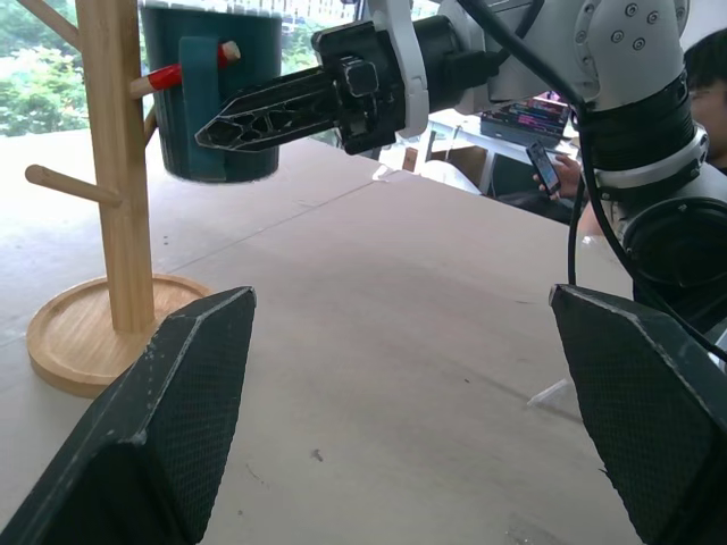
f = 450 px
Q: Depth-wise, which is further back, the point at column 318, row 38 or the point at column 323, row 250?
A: My answer is the point at column 323, row 250.
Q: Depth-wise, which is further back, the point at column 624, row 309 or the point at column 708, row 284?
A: My answer is the point at column 708, row 284.
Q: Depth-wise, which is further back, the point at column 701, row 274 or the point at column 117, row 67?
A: My answer is the point at column 701, row 274.
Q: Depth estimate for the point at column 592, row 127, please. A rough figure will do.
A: The point at column 592, row 127 sits about 0.25 metres away.
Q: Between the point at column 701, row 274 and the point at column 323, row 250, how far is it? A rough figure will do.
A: About 0.32 metres apart.
